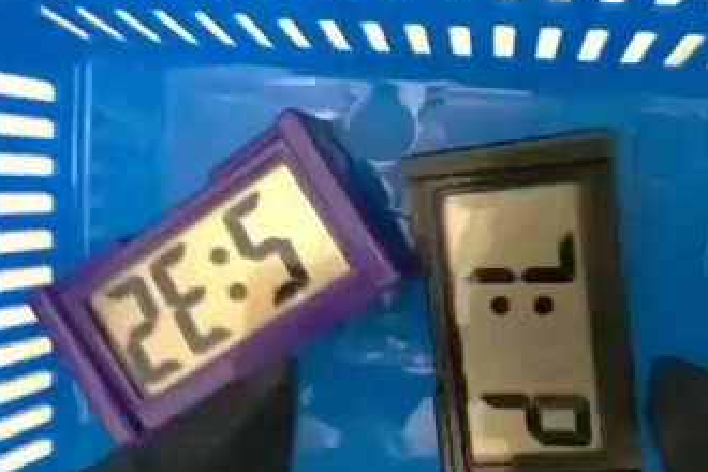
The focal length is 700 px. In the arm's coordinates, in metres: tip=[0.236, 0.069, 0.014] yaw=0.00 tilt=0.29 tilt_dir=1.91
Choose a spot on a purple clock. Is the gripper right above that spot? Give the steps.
Purple clock: pixel (269, 258)
Where the gripper would land: (471, 379)
Gap right in the image ≈ -0.033 m
Gap up in the image ≈ 0.019 m
Image right, in the arm's axes = (cos(yaw), sin(yaw)) = (cos(0.00), sin(0.00)) = (1.000, 0.000)
Image up, in the arm's axes = (-sin(yaw), cos(yaw)) = (0.000, 1.000)
Move = gap right * image right + gap up * image up = -0.033 * (1.000, 0.000) + 0.019 * (0.000, 1.000) = (-0.033, 0.019) m
Target = tip + move = (0.236, 0.069) + (-0.033, 0.019) = (0.203, 0.088) m
Length of the move = sqrt((-0.033)^2 + 0.019^2) = 0.038 m
Lined up (within 0.02 m)? 0.038 >= 0.02, so no
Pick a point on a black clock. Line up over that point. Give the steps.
Black clock: pixel (513, 200)
Where the gripper would land: (471, 379)
Gap right in the image ≈ 0.006 m
Gap up in the image ≈ 0.028 m
Image right, in the arm's axes = (cos(yaw), sin(yaw)) = (cos(0.00), sin(0.00)) = (1.000, 0.000)
Image up, in the arm's axes = (-sin(yaw), cos(yaw)) = (0.000, 1.000)
Move = gap right * image right + gap up * image up = 0.006 * (1.000, 0.000) + 0.028 * (0.000, 1.000) = (0.006, 0.028) m
Target = tip + move = (0.236, 0.069) + (0.006, 0.028) = (0.242, 0.097) m
Length of the move = sqrt(0.006^2 + 0.028^2) = 0.029 m
Lined up before the move (within 0.02 m)? 0.029 >= 0.02, so no
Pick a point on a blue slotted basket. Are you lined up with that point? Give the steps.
Blue slotted basket: pixel (22, 35)
Where the gripper would land: (471, 379)
Gap right in the image ≈ -0.082 m
Gap up in the image ≈ 0.059 m
Image right, in the arm's axes = (cos(yaw), sin(yaw)) = (cos(0.00), sin(0.00)) = (1.000, 0.000)
Image up, in the arm's axes = (-sin(yaw), cos(yaw)) = (0.000, 1.000)
Move = gap right * image right + gap up * image up = -0.082 * (1.000, 0.000) + 0.059 * (0.000, 1.000) = (-0.082, 0.059) m
Target = tip + move = (0.236, 0.069) + (-0.082, 0.059) = (0.154, 0.128) m
Length of the move = sqrt((-0.082)^2 + 0.059^2) = 0.101 m
Lined up (within 0.02 m)? 0.101 >= 0.02, so no
